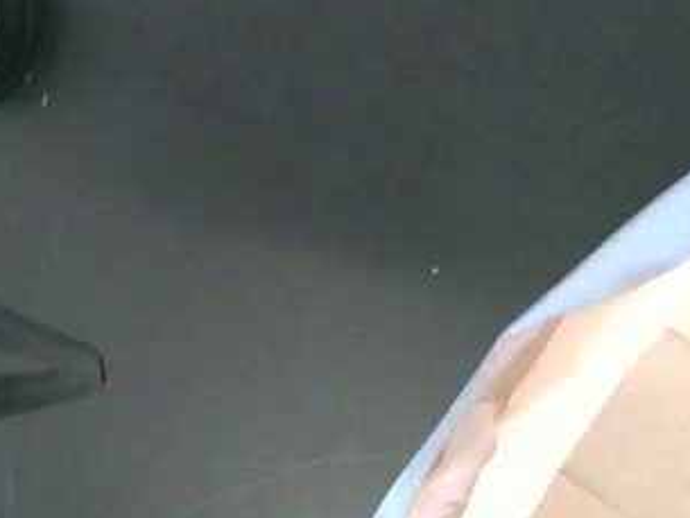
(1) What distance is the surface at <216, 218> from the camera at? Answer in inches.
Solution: 17.3 inches
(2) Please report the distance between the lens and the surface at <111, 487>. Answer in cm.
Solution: 46.7 centimetres
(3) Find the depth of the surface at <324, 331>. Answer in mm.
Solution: 409 millimetres
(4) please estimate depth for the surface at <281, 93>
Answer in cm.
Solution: 42.3 centimetres
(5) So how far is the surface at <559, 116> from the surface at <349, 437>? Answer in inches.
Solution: 6.5 inches
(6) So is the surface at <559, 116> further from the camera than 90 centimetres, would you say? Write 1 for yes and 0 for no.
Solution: 0
